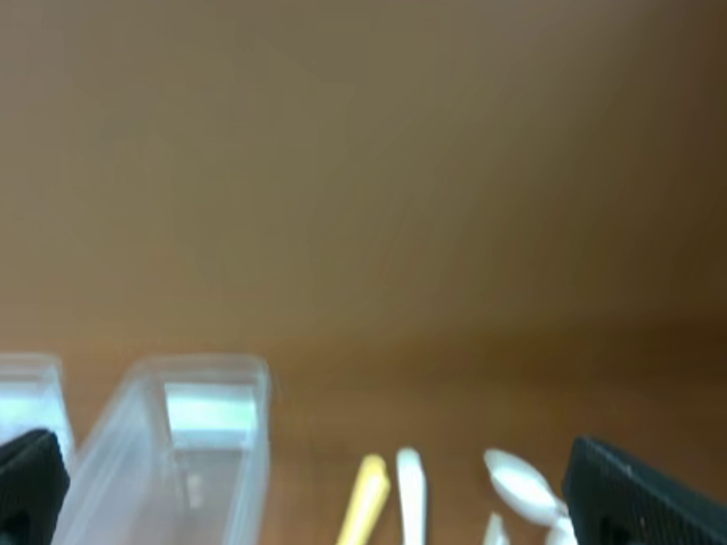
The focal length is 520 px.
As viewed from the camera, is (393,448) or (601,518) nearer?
(601,518)

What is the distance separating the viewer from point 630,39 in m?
0.56

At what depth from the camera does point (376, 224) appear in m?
0.63

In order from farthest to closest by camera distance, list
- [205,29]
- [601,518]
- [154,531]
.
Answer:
[205,29], [154,531], [601,518]

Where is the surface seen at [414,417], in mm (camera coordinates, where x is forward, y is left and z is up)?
(559, -53, -154)

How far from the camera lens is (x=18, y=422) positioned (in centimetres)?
50.5

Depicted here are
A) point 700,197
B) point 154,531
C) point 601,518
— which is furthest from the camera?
point 700,197

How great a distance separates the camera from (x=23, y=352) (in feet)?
2.17

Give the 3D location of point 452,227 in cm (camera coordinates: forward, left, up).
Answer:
(63.8, -10.6, 5.4)

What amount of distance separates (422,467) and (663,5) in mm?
516

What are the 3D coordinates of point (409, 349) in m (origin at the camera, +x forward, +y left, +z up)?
(0.669, -0.057, -0.097)

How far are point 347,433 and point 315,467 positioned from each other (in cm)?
5.3

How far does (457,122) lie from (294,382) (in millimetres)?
349

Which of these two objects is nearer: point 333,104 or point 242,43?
point 242,43

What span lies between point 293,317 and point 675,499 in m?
0.62

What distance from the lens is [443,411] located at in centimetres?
56.7

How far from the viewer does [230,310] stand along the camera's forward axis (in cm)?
66.7

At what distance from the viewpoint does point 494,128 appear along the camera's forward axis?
586 mm

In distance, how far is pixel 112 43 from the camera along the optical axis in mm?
504

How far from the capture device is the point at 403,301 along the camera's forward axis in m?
0.68

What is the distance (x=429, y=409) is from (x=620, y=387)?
0.716 ft

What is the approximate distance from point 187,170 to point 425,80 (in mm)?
280

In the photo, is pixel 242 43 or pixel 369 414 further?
pixel 369 414
